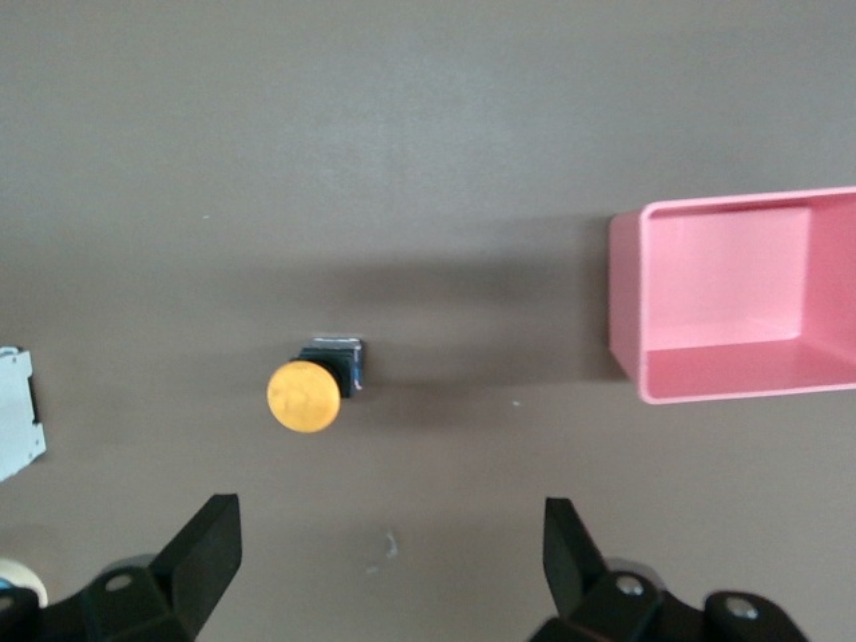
I'd like to know the width of the yellow button at pixel x=304, y=400.
Answer: It's about 0.038m across.
I'd like the distance from the camera to the pink box at pixel x=732, y=288.
Answer: Estimated at 0.339m.
